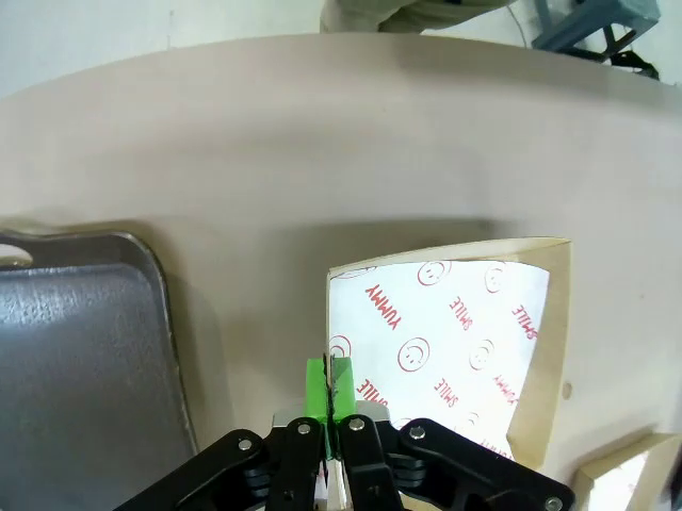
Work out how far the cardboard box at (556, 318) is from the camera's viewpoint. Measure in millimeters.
~181 mm
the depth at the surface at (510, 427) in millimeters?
~194 mm
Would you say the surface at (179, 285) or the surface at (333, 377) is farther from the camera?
The surface at (179, 285)
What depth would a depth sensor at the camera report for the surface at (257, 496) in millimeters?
~93 mm
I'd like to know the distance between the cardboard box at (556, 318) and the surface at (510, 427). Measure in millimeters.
~69 mm
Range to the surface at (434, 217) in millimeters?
~211 mm
